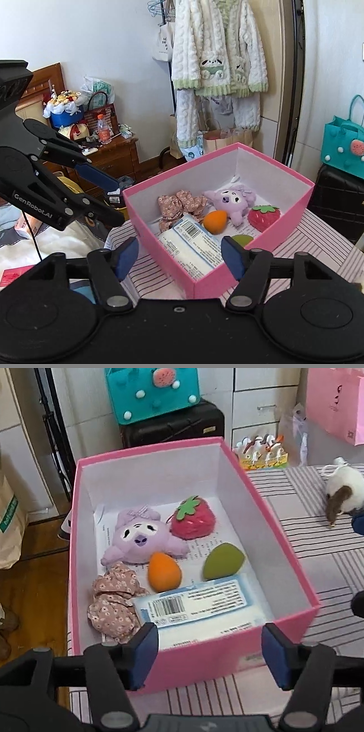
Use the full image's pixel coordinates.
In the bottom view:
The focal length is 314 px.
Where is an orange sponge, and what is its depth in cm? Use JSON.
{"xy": [164, 571], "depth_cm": 35.9}
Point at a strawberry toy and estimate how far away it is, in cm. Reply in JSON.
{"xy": [193, 519], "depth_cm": 41.3}
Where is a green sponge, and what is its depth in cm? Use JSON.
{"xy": [223, 561], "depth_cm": 37.2}
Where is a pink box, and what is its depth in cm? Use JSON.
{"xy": [288, 554], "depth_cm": 28.4}
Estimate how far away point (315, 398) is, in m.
1.072
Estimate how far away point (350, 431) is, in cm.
96.3
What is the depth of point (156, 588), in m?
0.359
